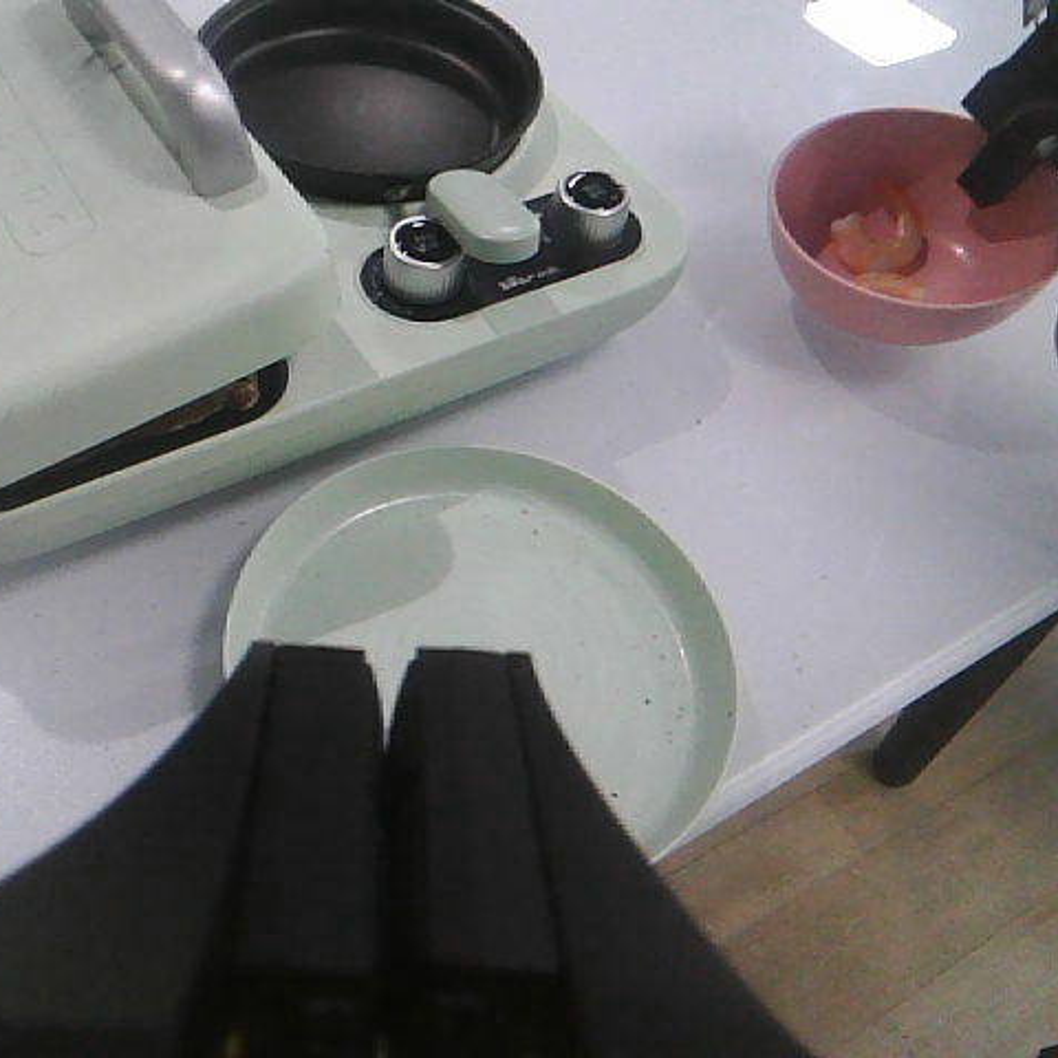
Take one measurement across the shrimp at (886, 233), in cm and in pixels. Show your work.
Physical span ≈ 4.7 cm
Opposite edges: (844, 265), (915, 213)
Apparent span = sqrt((915 - 844)^2 + (265 - 213)^2) = 88 px
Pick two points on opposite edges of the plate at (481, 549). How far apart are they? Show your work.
Physical span ≈ 18.3 cm
Opposite edges: (279, 518), (735, 717)
Apparent span = sqrt((735 - 279)^2 + (717 - 518)^2) = 498 px
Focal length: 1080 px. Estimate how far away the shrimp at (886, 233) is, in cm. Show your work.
Distance = focal length * physical span / apparent span = 1080 * 4.7 / 88 = 57.7 cm
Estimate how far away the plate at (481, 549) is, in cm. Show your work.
Distance = focal length * physical span / apparent span = 1080 * 18.3 / 498 = 39.7 cm
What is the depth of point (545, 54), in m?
0.680
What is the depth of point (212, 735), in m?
0.095
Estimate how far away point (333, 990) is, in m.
0.071
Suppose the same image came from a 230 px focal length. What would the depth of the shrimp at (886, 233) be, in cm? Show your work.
Distance = focal length * physical span / apparent span = 230 * 4.7 / 88 = 12.3 cm
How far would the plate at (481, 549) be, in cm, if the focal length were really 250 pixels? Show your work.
Distance = focal length * physical span / apparent span = 250 * 18.3 / 498 = 9.2 cm
